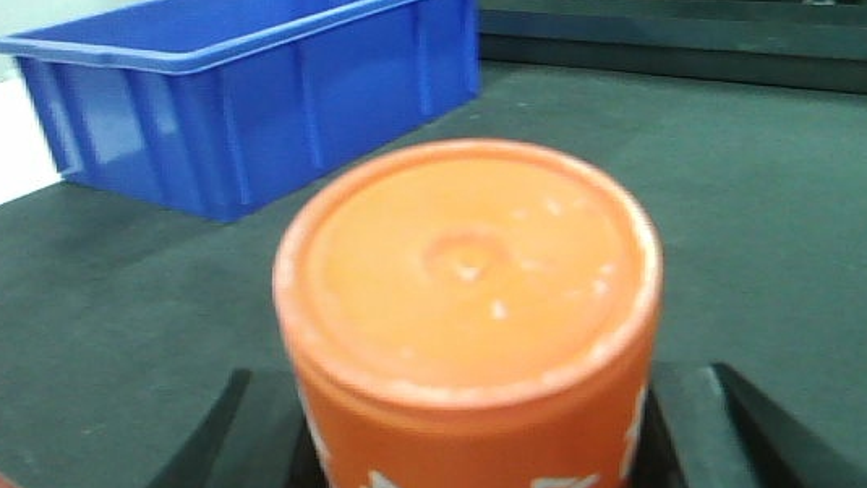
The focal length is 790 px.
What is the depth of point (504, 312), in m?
0.09
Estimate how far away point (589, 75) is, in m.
1.16
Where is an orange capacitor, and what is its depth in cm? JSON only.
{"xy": [465, 375], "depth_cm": 8.3}
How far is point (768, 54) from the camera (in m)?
1.02
